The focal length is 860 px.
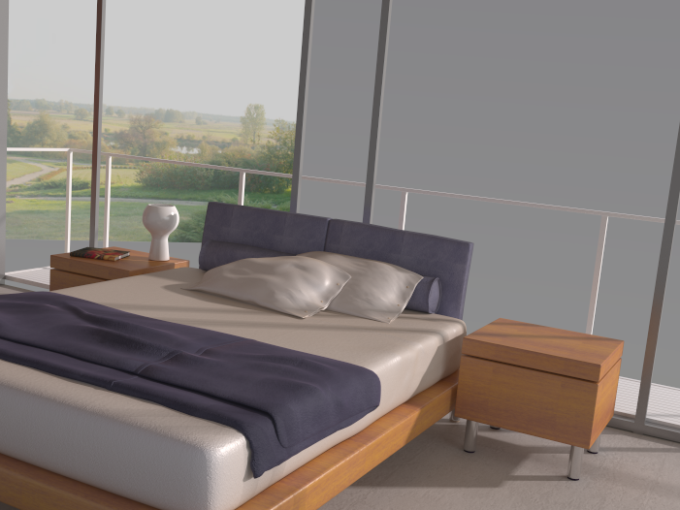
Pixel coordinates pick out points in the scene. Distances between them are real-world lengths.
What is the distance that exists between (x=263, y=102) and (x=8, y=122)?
695 cm

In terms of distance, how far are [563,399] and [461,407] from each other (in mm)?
481

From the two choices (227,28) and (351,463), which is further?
(227,28)

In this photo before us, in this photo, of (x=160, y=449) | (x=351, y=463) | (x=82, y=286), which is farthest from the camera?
(x=82, y=286)

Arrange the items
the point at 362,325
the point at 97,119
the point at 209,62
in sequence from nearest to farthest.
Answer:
the point at 362,325 < the point at 97,119 < the point at 209,62

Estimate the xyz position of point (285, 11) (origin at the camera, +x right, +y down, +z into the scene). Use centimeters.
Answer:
(-154, -692, 2451)

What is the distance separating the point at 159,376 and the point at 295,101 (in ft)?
74.5

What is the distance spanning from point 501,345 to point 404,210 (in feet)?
7.01

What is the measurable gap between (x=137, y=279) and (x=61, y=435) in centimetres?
203

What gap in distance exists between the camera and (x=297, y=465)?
2921 millimetres

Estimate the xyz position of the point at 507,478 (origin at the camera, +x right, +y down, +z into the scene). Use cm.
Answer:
(75, 100, 384)

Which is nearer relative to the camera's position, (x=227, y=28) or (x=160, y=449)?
(x=160, y=449)

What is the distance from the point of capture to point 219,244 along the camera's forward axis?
4.98 meters

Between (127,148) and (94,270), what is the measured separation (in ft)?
63.0

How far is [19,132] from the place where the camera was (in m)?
22.3

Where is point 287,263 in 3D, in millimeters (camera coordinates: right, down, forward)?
(-269, 43, 4402)

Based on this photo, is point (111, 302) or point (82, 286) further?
point (82, 286)

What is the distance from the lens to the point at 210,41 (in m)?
23.8

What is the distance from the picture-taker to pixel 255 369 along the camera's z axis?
310 centimetres

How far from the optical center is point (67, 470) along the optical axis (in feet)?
8.88

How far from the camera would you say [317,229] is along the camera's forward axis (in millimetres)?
4867

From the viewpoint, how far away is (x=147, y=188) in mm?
23885

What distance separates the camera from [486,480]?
12.4ft
